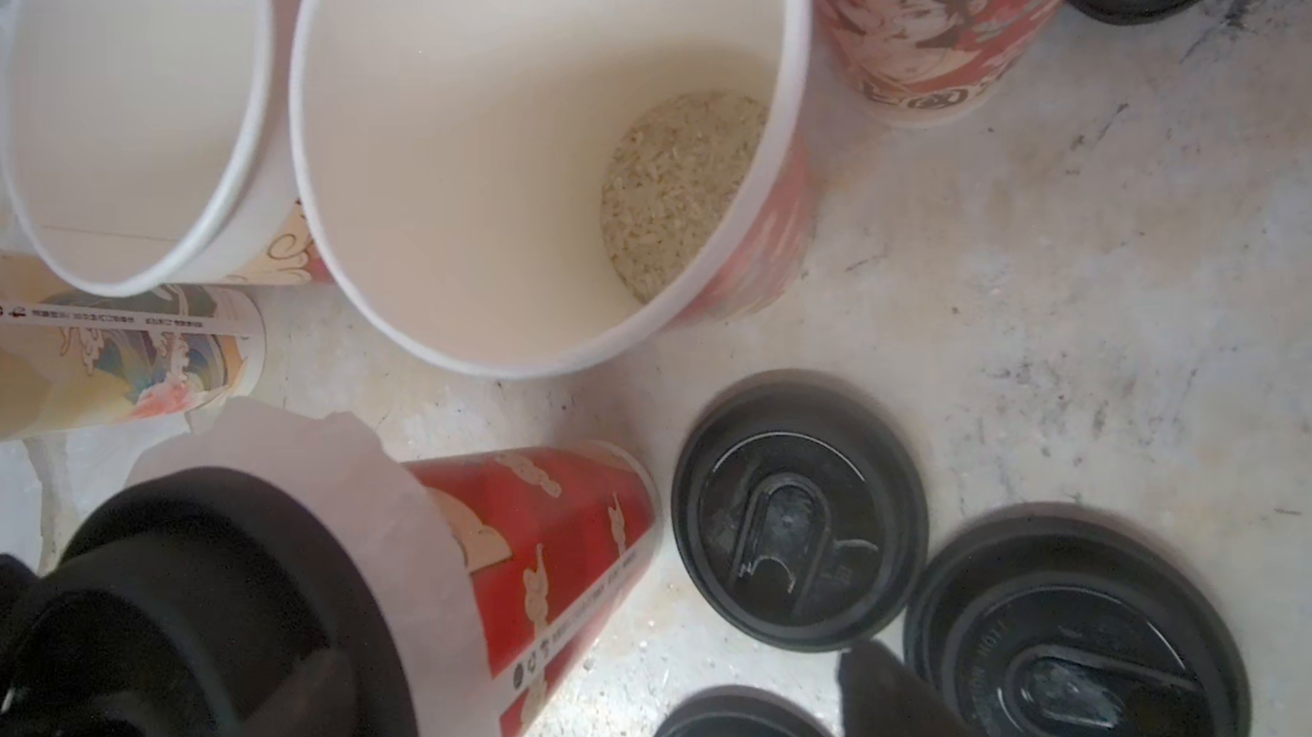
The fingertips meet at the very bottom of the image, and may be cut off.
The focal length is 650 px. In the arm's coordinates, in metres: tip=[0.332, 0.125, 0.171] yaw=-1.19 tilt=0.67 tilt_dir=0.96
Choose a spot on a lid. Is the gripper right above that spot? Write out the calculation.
Lid: pixel (799, 495)
Spot straight below the gripper: (759, 524)
Error right in the image ~ 0.014 m
Error up in the image ~ 0.011 m
Image right, in the arm's axes = (cos(yaw), sin(yaw)) = (cos(-1.19), sin(-1.19)) = (0.372, -0.928)
Image up, in the arm's axes = (-sin(yaw), cos(yaw)) = (0.928, 0.372)
Move = error right * image right + error up * image up = 0.014 * (0.372, -0.928) + 0.011 * (0.928, 0.372) = (0.015, -0.009) m
Goal = tip + move = (0.332, 0.125) + (0.015, -0.009) = (0.347, 0.116) m
Length of the move = sqrt(0.015**2 + (-0.009)**2) = 0.017 m
Lined up (within 0.02 m)? 0.017 < 0.02, so yes
